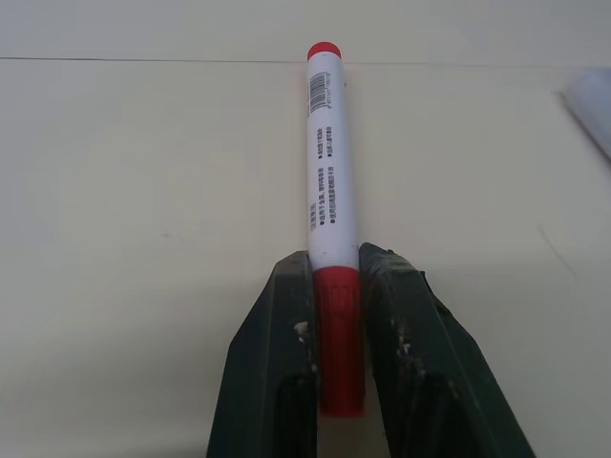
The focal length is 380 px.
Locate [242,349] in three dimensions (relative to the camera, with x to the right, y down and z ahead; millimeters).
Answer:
(-11, 20, 65)

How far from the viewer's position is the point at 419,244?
0.368 ft

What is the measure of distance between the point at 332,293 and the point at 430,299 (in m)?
0.024

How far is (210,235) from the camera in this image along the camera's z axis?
0.360ft

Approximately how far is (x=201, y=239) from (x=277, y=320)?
5.1 cm

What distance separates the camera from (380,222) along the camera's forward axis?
0.379ft

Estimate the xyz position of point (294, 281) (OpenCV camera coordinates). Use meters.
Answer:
(-0.002, 0.010, 0.074)

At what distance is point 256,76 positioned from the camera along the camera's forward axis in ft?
0.506

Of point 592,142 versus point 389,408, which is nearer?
point 389,408

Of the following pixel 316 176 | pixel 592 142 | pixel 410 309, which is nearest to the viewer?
pixel 410 309

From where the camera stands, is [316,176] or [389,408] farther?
[316,176]

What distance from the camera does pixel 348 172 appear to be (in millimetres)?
111

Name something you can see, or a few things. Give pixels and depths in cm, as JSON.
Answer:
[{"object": "red marker", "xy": [328, 172], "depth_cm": 10.9}]

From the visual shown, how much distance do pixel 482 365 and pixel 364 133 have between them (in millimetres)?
96

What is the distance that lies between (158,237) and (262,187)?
35 millimetres

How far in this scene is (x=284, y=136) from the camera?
0.443ft

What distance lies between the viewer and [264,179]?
0.401 feet

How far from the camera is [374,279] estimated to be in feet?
0.258
